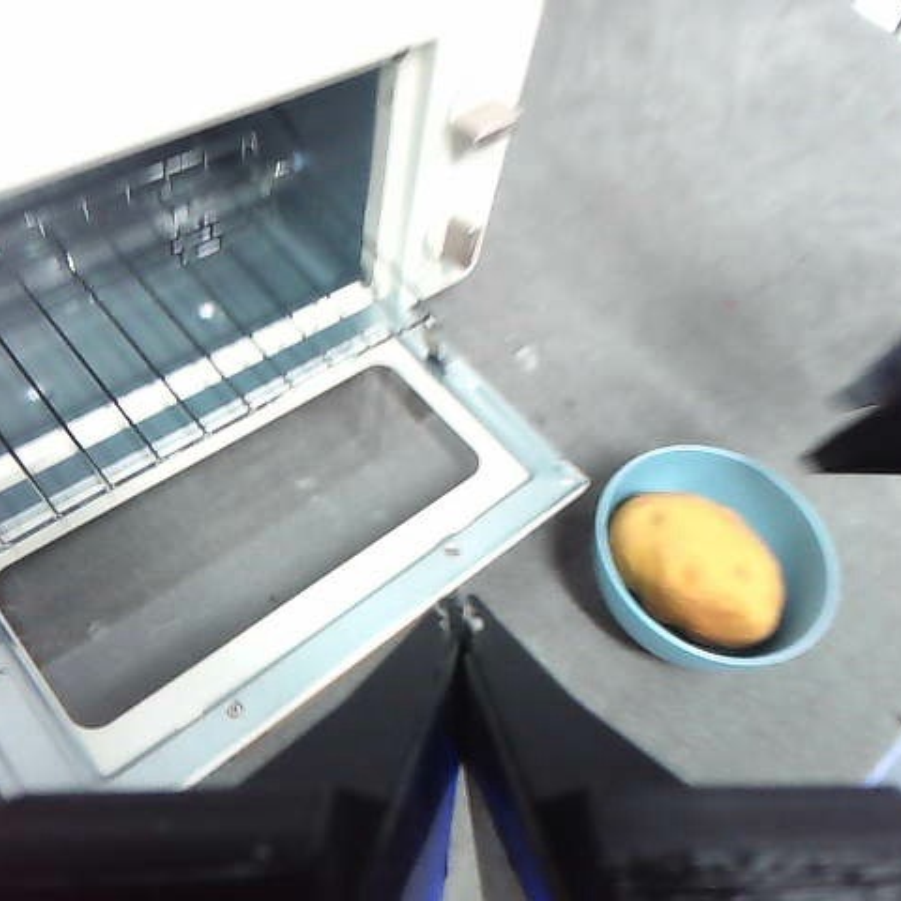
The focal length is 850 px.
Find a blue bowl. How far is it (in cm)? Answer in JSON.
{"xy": [727, 477], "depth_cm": 46.5}
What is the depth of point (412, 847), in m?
0.085
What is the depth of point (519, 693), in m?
0.096
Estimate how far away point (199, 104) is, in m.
0.314
